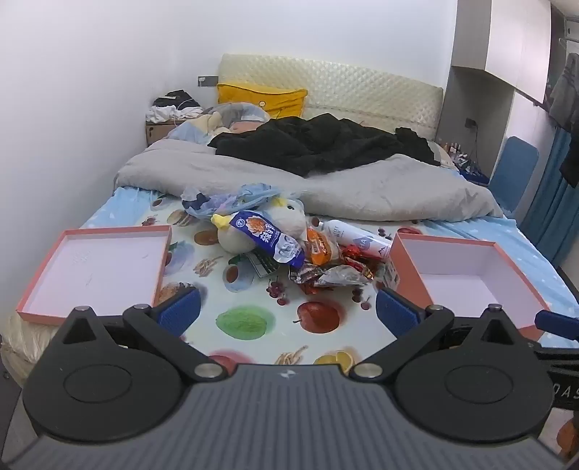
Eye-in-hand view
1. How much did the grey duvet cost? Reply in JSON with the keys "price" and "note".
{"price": null, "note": "The photo doesn't show what the duvet cost."}
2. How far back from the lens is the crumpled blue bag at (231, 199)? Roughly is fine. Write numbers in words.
sixty-five centimetres
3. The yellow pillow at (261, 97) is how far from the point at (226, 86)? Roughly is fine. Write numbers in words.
twenty-eight centimetres
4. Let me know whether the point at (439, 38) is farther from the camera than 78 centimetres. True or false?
true
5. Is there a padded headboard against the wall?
Yes, there is.
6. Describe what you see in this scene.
A bedroom is seen from above a robot's black gripper. A cloth printed with fruit is spread over the bed, with snack-like packages piled in the middle and a shallow open container on each side. Behind them are rumpled bedding, a dark piece of fabric and a pale headboard, with cabinets to the right.
